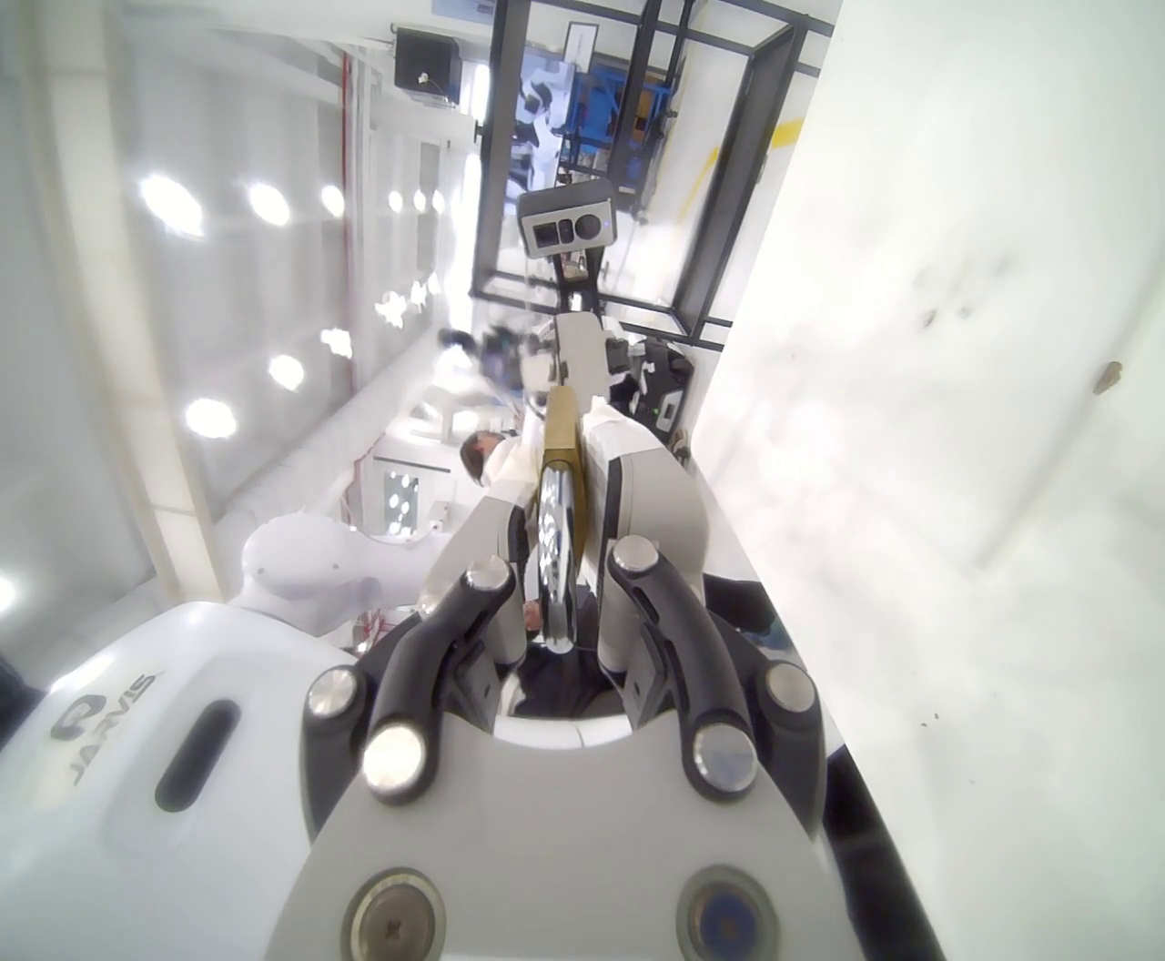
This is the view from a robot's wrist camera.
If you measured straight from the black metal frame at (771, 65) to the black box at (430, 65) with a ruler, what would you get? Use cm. 332.2 centimetres
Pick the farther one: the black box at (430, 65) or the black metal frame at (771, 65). the black box
